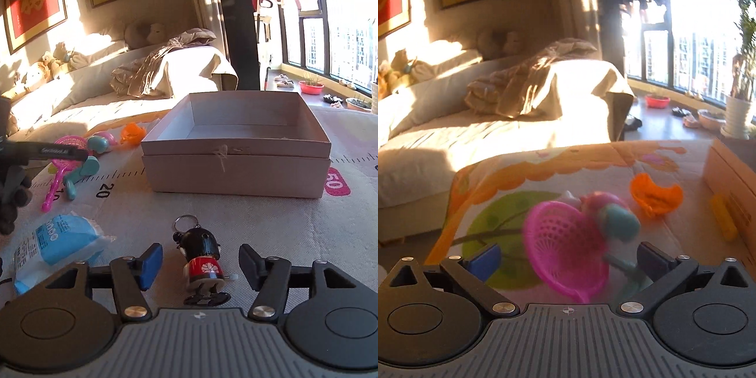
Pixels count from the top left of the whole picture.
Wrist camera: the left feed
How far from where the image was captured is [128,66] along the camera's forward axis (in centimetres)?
112.8

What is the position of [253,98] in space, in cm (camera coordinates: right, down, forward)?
(10.8, -15.4, 33.3)

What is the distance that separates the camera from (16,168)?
0.20 metres

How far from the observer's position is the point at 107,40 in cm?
125.4

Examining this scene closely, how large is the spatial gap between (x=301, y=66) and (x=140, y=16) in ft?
9.27

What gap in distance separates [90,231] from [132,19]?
5.671ft

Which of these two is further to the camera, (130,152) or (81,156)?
(130,152)

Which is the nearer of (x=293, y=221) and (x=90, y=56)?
(x=293, y=221)

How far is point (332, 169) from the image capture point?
0.24 m

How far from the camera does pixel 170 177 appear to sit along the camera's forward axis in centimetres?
24.0

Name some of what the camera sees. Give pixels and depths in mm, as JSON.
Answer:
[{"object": "printed mat", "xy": [255, 221], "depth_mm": 201}, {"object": "doll keychain", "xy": [201, 256], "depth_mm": 133}, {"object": "open cardboard box", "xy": [237, 163], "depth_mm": 207}, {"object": "blue tissue pack", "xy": [59, 235], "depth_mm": 166}]

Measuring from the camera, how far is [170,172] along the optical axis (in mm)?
235

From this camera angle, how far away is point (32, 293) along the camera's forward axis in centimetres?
5.3

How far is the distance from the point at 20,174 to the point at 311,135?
1.194 ft

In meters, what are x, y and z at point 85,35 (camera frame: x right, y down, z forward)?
(-0.855, -1.246, 1.285)

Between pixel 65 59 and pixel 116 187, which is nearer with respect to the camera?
pixel 116 187

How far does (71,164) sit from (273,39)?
430.2cm

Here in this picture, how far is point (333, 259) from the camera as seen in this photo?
0.15 m
